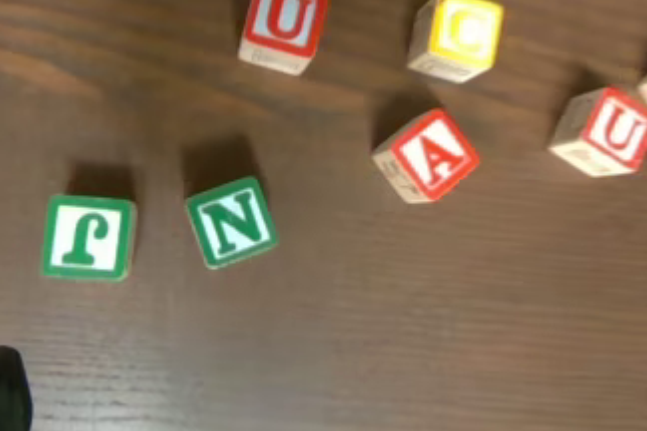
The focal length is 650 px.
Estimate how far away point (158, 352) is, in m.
0.272
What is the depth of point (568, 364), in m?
0.311
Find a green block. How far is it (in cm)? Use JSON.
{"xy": [236, 234], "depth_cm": 25.3}
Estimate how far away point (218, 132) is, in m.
0.286
